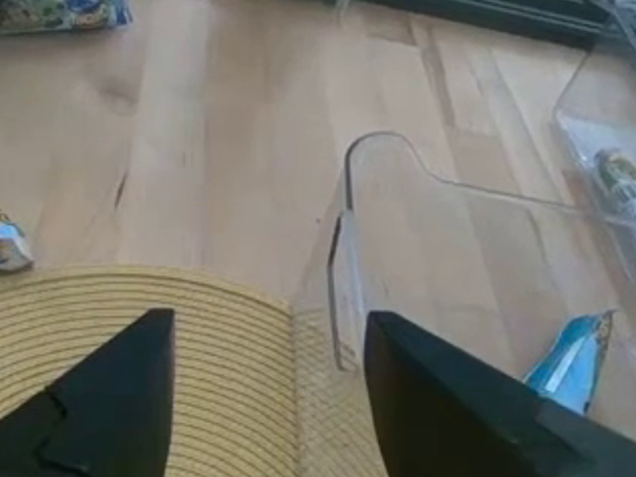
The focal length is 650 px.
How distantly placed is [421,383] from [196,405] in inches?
9.47

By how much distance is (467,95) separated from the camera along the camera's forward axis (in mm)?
573

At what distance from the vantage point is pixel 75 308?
1.041ft

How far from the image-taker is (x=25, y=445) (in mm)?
58

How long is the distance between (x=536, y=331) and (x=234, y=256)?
7.55 inches

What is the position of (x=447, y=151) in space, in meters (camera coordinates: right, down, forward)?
(0.095, -0.066, 0.515)

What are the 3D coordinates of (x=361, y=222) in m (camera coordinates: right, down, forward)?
(0.026, -0.011, 0.431)

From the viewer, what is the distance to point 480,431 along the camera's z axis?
7.5cm

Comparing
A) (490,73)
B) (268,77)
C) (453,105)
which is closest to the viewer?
(268,77)

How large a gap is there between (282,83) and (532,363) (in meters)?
0.263

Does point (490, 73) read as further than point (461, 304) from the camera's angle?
Yes

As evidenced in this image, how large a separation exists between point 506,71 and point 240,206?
1.086 ft

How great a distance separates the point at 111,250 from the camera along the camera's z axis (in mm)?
350

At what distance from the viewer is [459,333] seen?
0.401 metres

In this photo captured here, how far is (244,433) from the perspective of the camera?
30.9 centimetres

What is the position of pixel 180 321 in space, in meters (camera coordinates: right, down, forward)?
(-0.073, 0.043, 0.336)

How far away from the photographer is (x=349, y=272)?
10.68 inches

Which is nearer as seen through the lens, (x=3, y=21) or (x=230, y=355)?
(x=230, y=355)

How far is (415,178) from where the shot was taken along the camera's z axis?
0.481 meters

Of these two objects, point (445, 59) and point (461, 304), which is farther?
point (445, 59)

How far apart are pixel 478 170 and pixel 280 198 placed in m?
0.170

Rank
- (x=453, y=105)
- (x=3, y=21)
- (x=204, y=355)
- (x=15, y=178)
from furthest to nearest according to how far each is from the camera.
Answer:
(x=453, y=105), (x=3, y=21), (x=15, y=178), (x=204, y=355)

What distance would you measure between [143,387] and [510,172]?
0.483 metres
